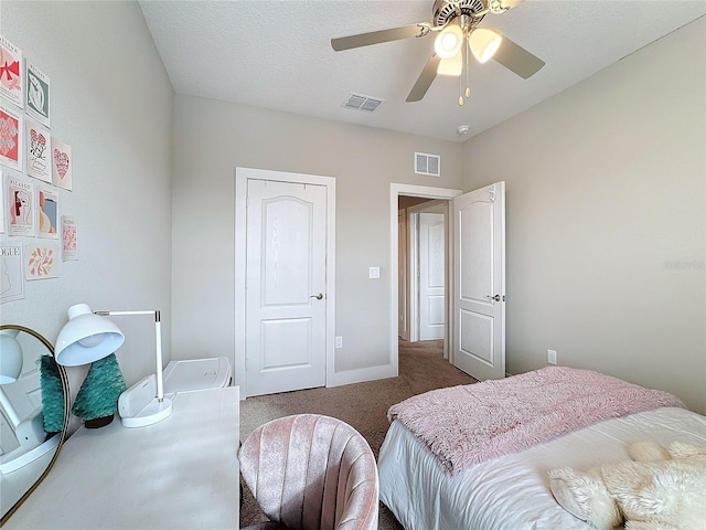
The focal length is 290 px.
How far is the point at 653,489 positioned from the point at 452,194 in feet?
10.0

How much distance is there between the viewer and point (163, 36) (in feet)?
6.09

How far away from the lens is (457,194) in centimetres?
348

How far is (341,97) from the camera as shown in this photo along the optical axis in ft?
8.32

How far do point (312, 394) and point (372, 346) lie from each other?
2.55 feet

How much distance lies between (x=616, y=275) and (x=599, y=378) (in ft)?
2.81

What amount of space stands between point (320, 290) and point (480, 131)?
2473 millimetres

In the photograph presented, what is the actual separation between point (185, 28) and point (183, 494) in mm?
2360

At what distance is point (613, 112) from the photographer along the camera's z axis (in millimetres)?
2107

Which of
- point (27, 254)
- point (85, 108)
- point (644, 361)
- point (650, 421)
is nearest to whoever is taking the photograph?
point (27, 254)

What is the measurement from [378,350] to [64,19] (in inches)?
120

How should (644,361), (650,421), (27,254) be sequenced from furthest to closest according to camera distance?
(644,361) → (650,421) → (27,254)

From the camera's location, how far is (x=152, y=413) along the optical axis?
103 centimetres

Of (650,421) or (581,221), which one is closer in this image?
(650,421)

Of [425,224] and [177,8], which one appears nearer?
[177,8]

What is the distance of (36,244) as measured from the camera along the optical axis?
797 mm

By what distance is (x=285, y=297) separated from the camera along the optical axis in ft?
9.17

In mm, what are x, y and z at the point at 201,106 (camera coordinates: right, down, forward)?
(-1320, -1378, 2535)

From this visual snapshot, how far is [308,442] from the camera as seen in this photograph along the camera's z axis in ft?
2.97

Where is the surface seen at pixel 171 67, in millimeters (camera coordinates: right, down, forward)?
(-1342, -1457, 2154)

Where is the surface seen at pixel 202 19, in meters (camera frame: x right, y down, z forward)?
(-0.89, -1.45, 1.72)

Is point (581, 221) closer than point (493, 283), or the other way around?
point (581, 221)

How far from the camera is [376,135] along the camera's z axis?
123 inches
